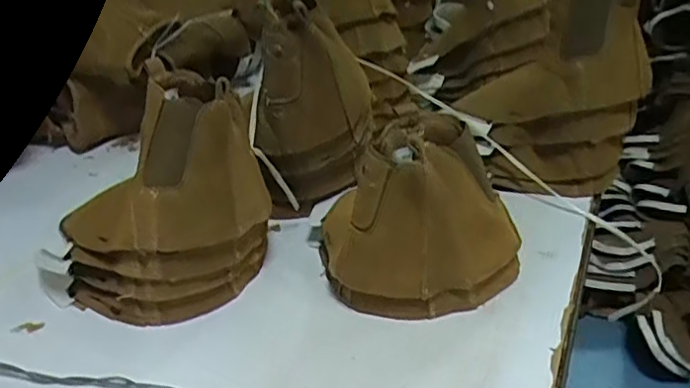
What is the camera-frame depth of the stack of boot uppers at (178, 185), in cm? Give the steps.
Edge pixels: (156, 57), (156, 325)
Real span across the view ≈ 25.3 cm
Apparent span = 325 - 57 = 268 px
Focal length ≈ 610 px
Distance from the camera = focal length × real span / apparent span = 610 × 25.3 / 268 = 57.6 cm
